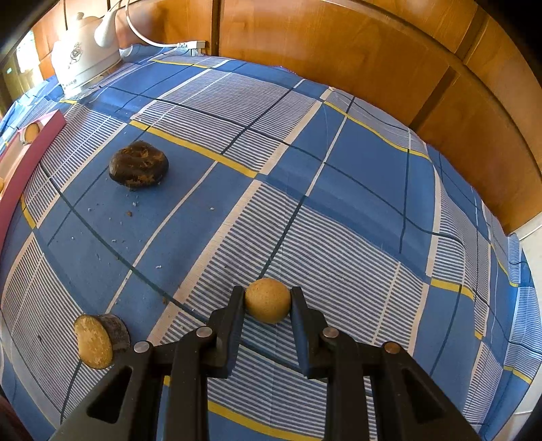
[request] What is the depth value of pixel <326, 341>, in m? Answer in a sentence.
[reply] The camera is 0.074 metres from pixel <326, 341>.
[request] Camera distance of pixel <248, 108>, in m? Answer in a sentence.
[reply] The camera is 0.194 metres from pixel <248, 108>.
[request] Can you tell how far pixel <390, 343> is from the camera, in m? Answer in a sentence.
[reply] That's 0.068 metres.
